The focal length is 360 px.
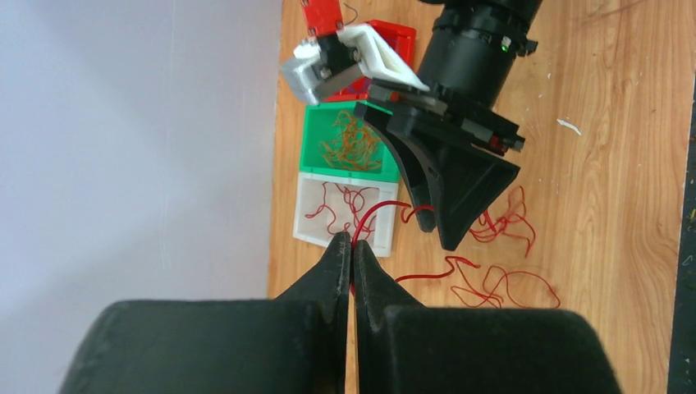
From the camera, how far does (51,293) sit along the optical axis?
528 millimetres

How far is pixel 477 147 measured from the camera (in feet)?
0.747

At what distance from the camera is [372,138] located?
62.0cm

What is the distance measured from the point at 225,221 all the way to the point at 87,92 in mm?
322

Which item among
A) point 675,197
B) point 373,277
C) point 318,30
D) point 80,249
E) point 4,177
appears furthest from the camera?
point 80,249

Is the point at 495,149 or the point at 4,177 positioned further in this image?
the point at 4,177

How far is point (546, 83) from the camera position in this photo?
0.453 meters

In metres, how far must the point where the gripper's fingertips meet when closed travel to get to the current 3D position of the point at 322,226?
0.514

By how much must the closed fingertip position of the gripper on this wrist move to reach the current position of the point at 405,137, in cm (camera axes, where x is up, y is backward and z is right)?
(5.5, -5.3, 3.0)

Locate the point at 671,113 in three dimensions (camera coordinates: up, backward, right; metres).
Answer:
(0.093, -0.375, 0.340)

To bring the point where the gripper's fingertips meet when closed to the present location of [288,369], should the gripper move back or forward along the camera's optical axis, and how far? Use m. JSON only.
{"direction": "back", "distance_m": 0.116}

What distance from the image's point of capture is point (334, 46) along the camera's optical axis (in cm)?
17.8

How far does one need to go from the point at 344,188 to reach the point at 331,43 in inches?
18.94

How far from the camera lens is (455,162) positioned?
230 mm

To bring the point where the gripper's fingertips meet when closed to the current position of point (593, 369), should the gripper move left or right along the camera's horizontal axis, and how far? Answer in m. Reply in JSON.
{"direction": "right", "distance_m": 0.022}

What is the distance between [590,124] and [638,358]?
0.271 meters

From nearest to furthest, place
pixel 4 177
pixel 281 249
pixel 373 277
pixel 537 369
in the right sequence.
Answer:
pixel 537 369 → pixel 373 277 → pixel 4 177 → pixel 281 249

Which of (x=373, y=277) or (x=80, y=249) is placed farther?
(x=80, y=249)

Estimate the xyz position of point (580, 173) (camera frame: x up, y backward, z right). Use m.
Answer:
(0.033, -0.428, 0.276)

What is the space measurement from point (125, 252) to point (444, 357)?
27.54 inches

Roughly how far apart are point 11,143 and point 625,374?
835mm

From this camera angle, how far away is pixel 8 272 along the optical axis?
0.492 meters

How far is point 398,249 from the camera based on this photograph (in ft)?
1.958

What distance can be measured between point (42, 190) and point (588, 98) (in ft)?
2.471

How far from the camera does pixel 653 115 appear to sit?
1.260ft

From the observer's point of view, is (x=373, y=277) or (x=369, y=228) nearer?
(x=373, y=277)

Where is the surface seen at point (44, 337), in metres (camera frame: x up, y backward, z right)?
(-0.206, -0.527, -0.465)
